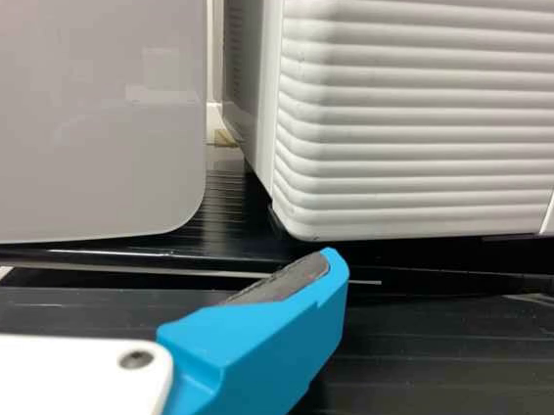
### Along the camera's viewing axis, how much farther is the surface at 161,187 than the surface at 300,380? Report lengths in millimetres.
170

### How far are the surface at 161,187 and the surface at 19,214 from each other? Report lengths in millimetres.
86

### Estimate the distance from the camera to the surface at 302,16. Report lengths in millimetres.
203

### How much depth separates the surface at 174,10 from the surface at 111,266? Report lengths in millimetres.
50

